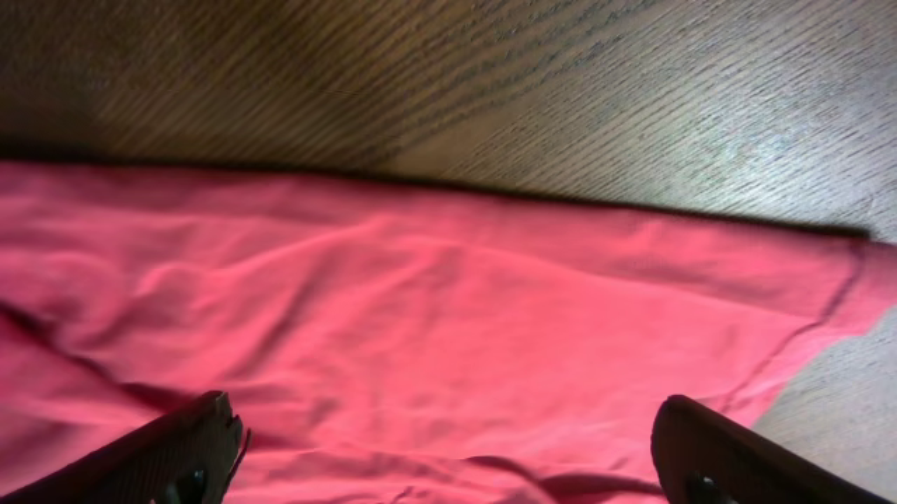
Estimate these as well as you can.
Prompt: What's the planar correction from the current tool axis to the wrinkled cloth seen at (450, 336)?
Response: right by 0.1 inches, down by 1.8 inches

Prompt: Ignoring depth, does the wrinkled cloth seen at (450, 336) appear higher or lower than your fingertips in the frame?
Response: higher

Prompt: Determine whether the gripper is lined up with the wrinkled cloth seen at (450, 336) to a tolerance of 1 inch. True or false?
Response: false

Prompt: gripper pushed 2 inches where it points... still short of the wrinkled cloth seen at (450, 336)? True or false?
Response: true

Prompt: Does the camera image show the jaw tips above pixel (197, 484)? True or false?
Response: true

